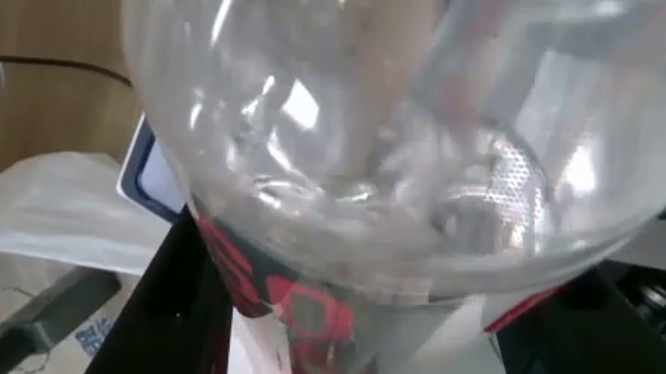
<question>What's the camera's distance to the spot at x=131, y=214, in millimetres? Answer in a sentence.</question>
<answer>The camera is separated from the spot at x=131, y=214 by 373 mm.</answer>
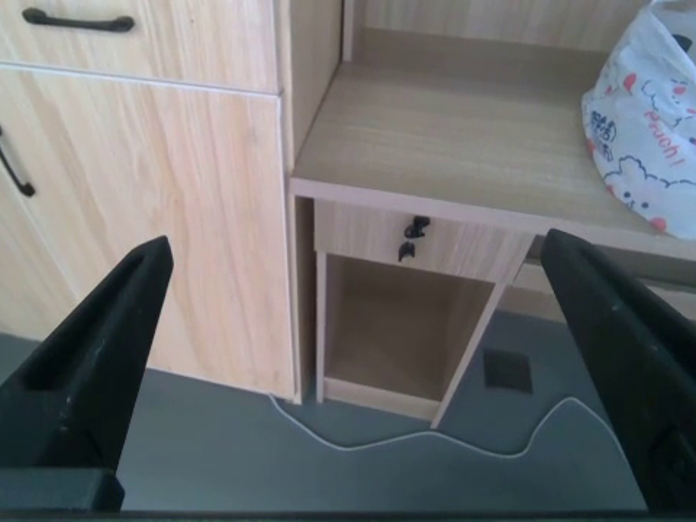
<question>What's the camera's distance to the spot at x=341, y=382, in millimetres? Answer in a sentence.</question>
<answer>The camera is separated from the spot at x=341, y=382 by 1010 mm.</answer>
